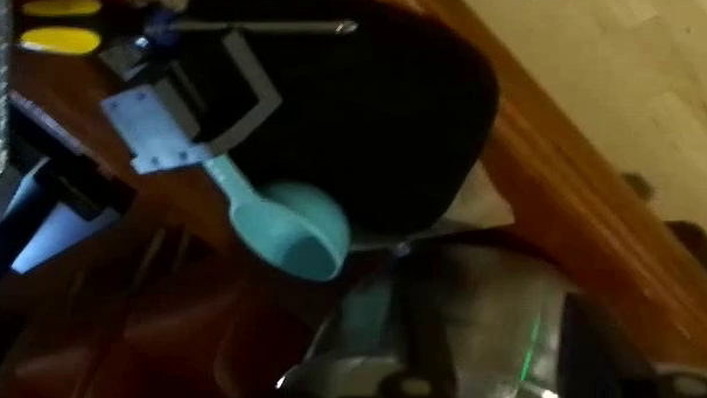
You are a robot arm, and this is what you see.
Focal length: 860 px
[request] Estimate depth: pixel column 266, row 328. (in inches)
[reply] 71.7
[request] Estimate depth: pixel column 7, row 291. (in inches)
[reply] 132.4
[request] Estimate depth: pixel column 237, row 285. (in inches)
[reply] 75.5
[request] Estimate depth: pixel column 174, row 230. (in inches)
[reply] 103.6
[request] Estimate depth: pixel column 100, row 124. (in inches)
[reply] 21.0
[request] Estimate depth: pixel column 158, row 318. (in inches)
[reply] 84.9
